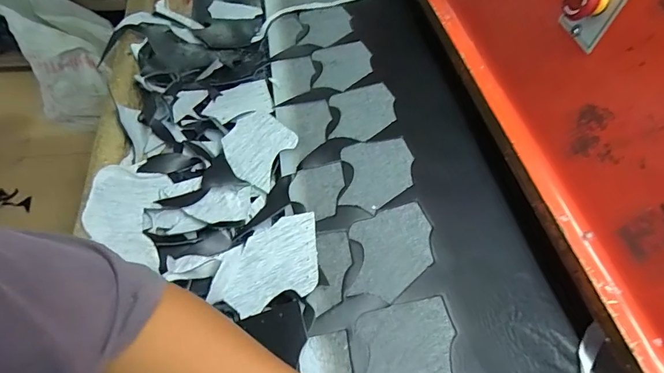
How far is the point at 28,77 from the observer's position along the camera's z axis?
166.6 cm

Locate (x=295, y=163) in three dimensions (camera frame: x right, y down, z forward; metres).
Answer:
(-0.048, -0.031, 0.517)

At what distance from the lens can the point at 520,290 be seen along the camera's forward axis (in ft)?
1.454

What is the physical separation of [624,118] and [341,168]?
1.015 ft

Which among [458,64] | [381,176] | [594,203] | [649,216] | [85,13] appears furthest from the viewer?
[85,13]

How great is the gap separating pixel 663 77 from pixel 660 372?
0.247 m

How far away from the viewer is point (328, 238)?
464 millimetres

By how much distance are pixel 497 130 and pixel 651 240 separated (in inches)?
8.73

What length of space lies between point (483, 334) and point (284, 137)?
0.344 meters

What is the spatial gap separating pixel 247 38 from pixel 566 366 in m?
0.675

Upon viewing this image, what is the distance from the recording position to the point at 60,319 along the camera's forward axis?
23.8 centimetres

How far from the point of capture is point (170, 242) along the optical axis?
0.449 m

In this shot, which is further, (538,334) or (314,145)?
(314,145)

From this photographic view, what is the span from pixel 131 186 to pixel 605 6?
1.744 feet

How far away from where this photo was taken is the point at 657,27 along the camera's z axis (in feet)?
1.040

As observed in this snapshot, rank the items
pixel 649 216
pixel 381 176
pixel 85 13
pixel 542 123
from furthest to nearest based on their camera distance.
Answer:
pixel 85 13
pixel 381 176
pixel 542 123
pixel 649 216

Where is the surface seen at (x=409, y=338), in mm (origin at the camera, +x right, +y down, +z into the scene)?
(80, 157, 404)

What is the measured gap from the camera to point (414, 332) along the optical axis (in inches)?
16.08

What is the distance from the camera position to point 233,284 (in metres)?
0.435

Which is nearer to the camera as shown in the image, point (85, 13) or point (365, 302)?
point (365, 302)

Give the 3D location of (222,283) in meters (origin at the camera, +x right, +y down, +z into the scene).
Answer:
(-0.119, 0.105, 0.426)

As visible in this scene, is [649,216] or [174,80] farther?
[174,80]

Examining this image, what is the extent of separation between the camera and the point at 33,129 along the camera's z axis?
5.233 feet
